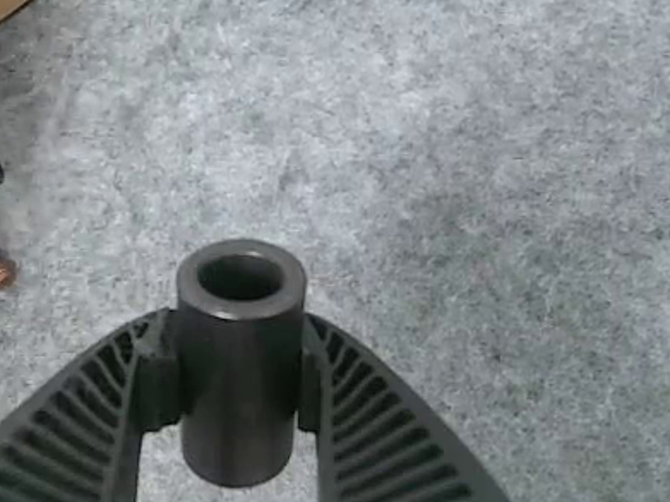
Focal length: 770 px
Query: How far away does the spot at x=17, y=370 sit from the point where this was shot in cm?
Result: 23.7
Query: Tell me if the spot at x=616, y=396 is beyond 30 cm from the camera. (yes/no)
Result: No
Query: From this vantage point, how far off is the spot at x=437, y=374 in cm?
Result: 22.0
